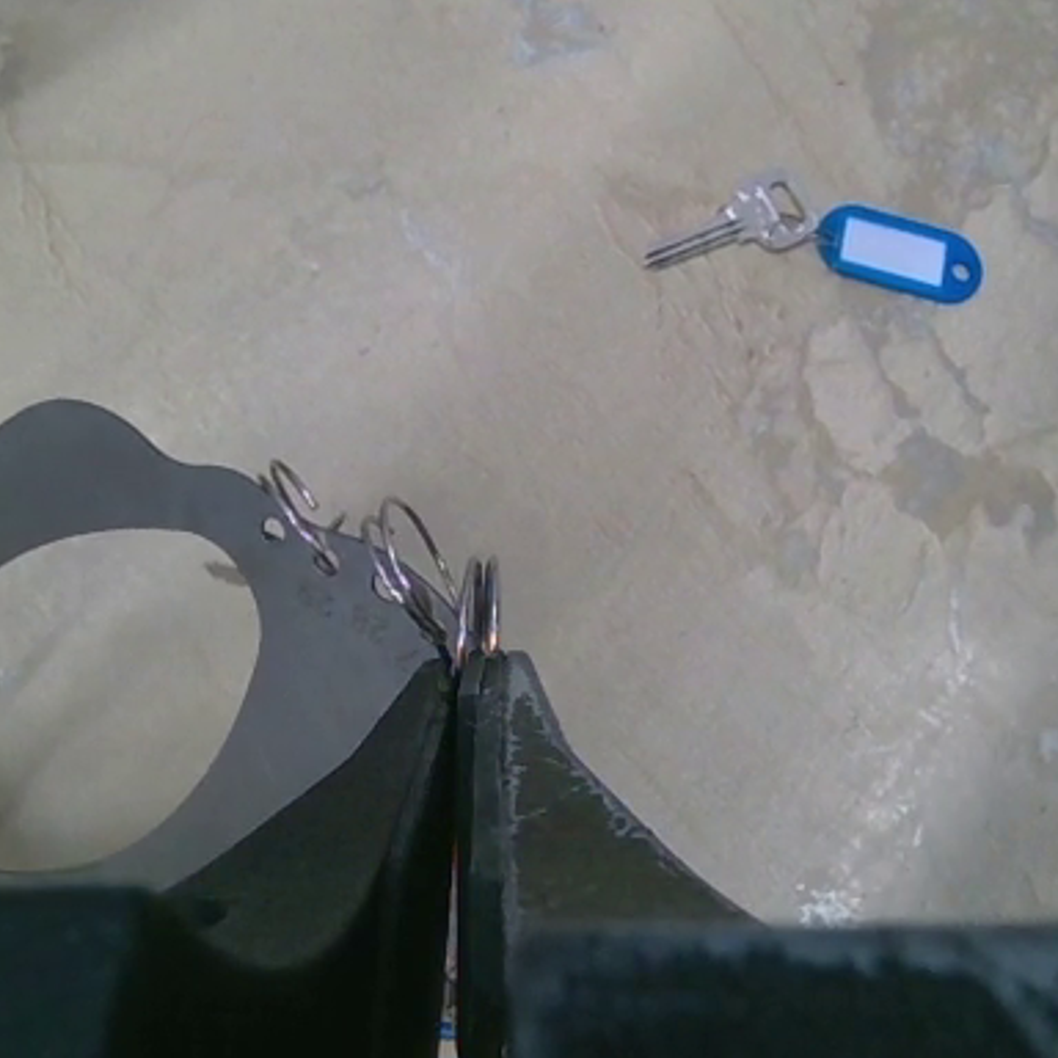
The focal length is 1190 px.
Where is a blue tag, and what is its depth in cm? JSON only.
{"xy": [891, 252], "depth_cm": 33.6}
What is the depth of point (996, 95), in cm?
36.3
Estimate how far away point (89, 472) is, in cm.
29.1
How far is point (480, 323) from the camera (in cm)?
31.5
